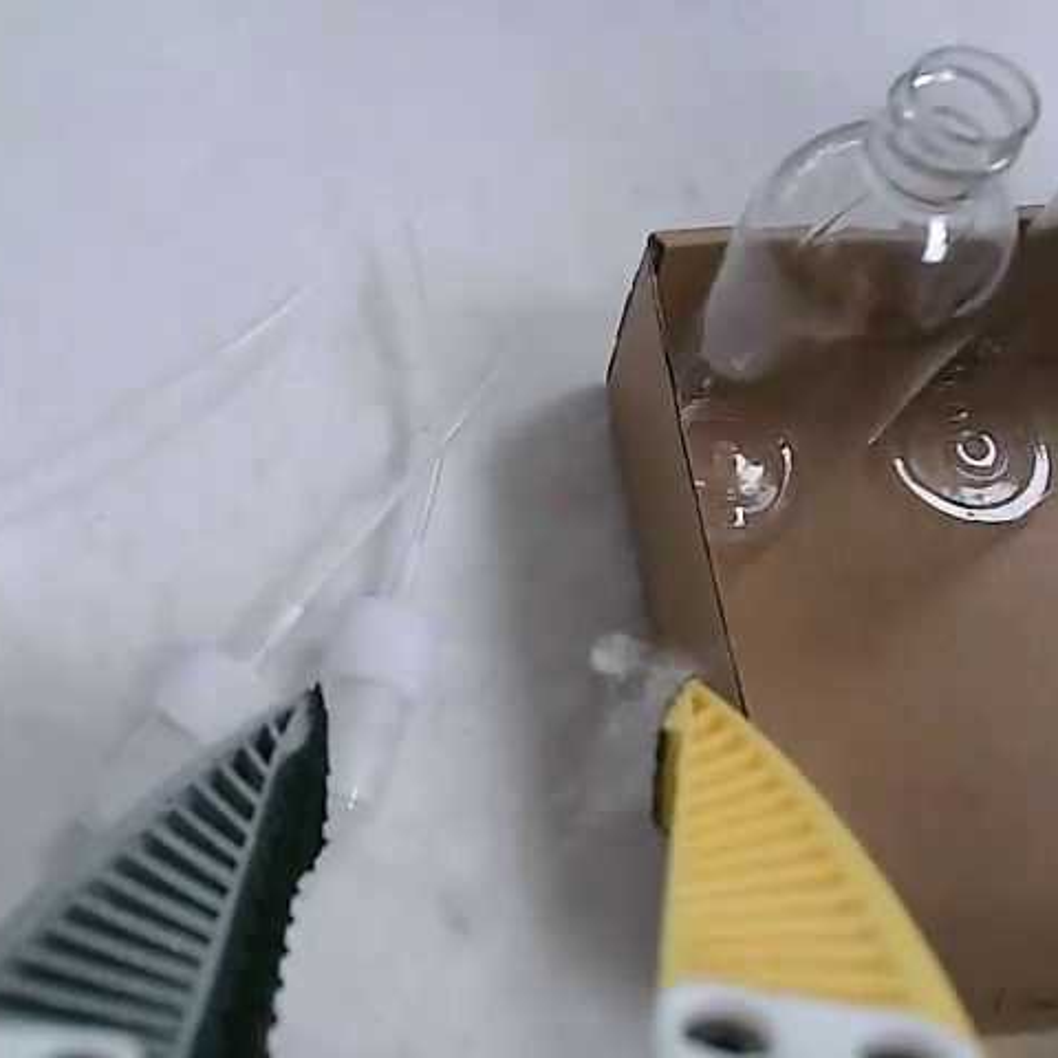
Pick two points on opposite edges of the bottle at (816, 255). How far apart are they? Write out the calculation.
Actual size ≈ 3.7 cm
Opposite edges: (752, 194), (910, 345)
Size in the image = sqrt((910 - 752)^2 + (345 - 194)^2) = 219 px
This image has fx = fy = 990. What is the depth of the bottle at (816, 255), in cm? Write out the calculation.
Depth = focal length * actual size / size in the image = 990 * 3.7 / 219 = 16.7 cm
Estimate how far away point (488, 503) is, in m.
0.23
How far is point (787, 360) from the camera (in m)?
0.18
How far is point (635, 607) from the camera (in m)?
0.22
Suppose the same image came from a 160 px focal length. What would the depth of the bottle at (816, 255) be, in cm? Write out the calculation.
Depth = focal length * actual size / size in the image = 160 * 3.7 / 219 = 2.7 cm
